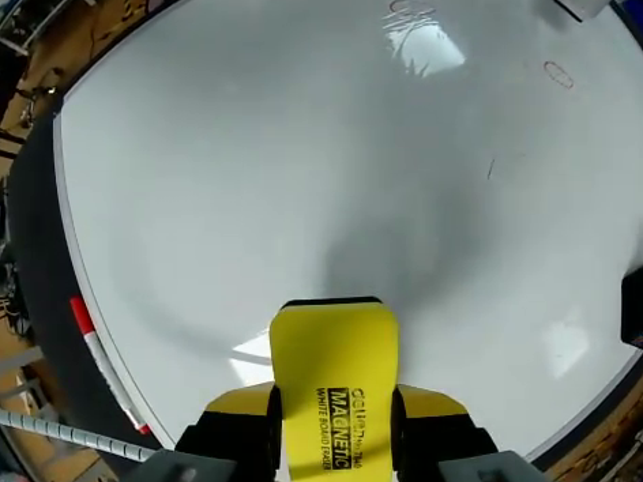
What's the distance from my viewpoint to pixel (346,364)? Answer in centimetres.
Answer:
9.3 cm
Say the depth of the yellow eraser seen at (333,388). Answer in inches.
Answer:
3.6 in
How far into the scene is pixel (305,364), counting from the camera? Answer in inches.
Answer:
3.7 in
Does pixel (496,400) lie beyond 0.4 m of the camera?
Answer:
No
